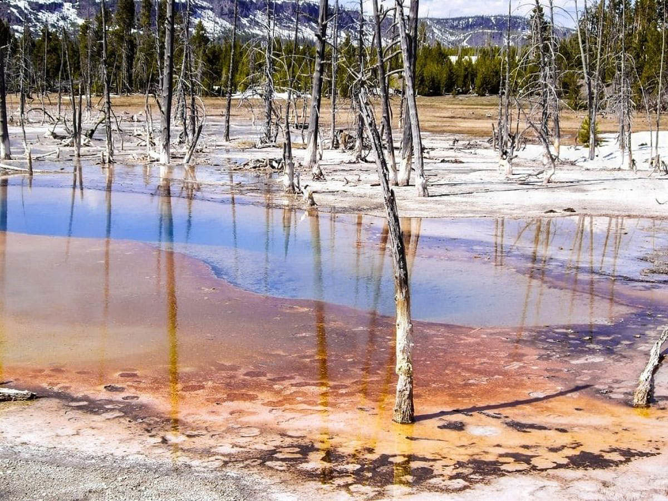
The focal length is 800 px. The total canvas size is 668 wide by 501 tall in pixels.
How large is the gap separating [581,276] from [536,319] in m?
2.69

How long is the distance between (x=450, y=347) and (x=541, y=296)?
2.80 metres

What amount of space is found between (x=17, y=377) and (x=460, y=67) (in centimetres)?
7476

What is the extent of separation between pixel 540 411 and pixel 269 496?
2.81 metres

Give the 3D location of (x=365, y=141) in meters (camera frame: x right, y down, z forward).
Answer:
(1.23, -4.29, 31.27)

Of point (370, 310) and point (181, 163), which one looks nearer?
point (370, 310)

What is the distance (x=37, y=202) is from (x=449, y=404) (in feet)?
49.3

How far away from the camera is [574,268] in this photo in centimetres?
1292

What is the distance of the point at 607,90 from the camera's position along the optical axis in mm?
37125

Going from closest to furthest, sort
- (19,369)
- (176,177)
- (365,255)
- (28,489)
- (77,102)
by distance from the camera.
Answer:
(28,489) < (19,369) < (365,255) < (176,177) < (77,102)

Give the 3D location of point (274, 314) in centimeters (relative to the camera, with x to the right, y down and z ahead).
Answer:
(-75, 80, 1005)

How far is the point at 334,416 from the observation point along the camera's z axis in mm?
6727

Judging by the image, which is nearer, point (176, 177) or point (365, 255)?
point (365, 255)

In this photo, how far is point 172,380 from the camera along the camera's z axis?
758 centimetres

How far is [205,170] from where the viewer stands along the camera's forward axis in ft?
89.1

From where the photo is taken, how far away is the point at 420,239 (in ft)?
50.3

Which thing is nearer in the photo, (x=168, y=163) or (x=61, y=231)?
(x=61, y=231)

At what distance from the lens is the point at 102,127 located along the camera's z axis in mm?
45719

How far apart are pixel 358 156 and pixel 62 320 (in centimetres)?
2025

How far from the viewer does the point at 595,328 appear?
9.56m

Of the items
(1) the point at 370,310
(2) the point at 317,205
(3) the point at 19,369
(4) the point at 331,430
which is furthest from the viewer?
(2) the point at 317,205

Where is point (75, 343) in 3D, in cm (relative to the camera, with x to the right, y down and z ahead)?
(-281, 101, 866)

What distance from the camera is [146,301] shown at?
412 inches
